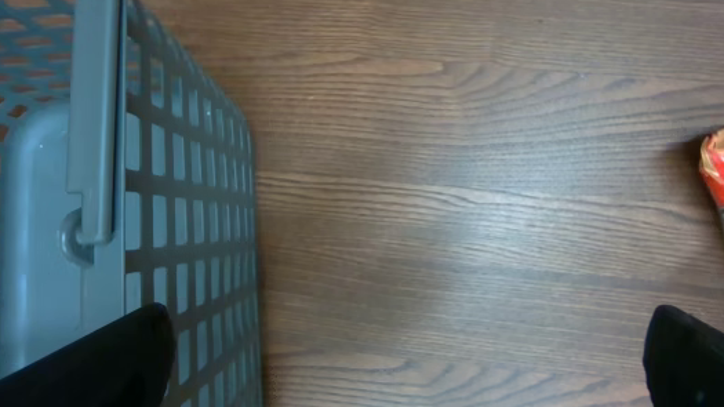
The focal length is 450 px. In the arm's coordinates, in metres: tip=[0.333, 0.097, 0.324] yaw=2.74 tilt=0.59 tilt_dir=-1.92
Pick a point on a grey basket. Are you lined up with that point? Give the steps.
Grey basket: at (108, 184)
Spot straight below the gripper: (414, 255)
Error right in the picture ≈ -0.111 m
Error up in the picture ≈ 0.037 m
Picture right, in the arm's axes = (cos(yaw), sin(yaw)) = (cos(2.74), sin(2.74)) = (-0.920, 0.391)
Picture up, in the arm's axes = (-sin(yaw), cos(yaw)) = (-0.391, -0.920)
Move = error right × picture right + error up × picture up = -0.111 × (-0.920, 0.391) + 0.037 × (-0.391, -0.920) = (0.088, -0.077) m
Target = tip + move = (0.333, 0.097) + (0.088, -0.077) = (0.421, 0.020) m
Distance to move = √(0.088² + (-0.077)²) = 0.117 m
Lined up (within 0.02 m)? 0.117 ≥ 0.02, so no
